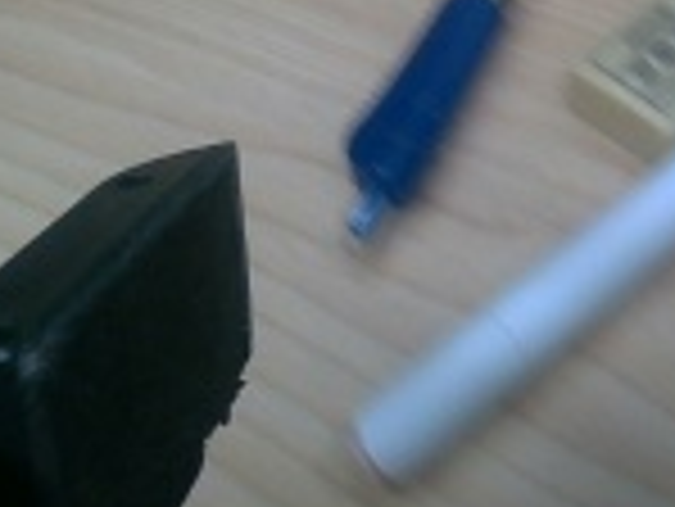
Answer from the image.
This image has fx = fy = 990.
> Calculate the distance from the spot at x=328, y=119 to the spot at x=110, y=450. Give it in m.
0.116 m
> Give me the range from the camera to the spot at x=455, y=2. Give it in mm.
182 mm
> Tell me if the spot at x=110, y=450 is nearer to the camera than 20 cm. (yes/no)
yes
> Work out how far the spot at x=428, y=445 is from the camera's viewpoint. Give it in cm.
14.5 cm
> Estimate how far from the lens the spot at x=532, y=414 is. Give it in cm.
15.2 cm
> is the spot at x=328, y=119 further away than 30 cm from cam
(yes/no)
no
